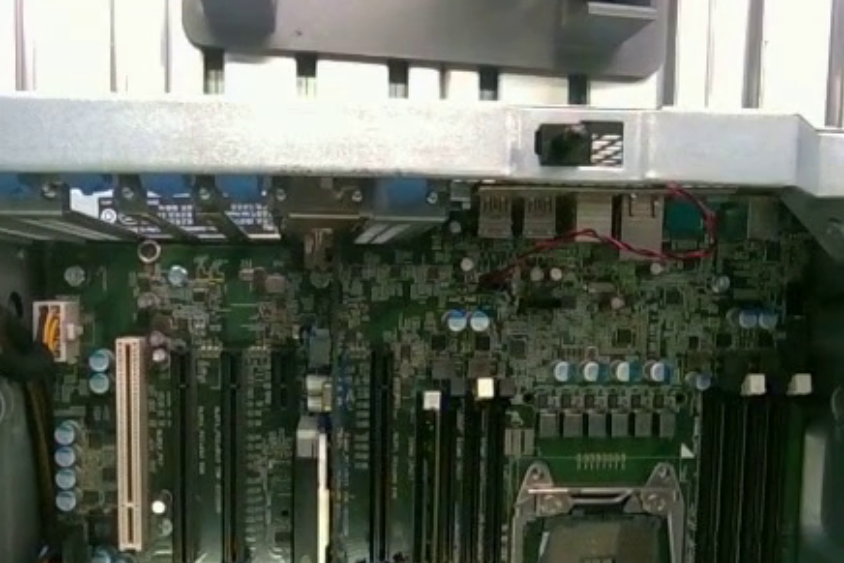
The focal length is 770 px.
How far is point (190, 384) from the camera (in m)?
0.31
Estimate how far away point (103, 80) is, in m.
0.33
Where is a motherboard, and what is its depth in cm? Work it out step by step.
Pixel: (471, 399)
Opposite edges: (59, 445), (783, 432)
Span in the image = √((783 - 59)² + (445 - 432)²) = 724 px
Actual span ≈ 30.7 cm
Distance = focal length × actual span / span in the image = 770 × 30.7 / 724 = 32.7 cm
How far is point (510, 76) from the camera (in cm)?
33.3
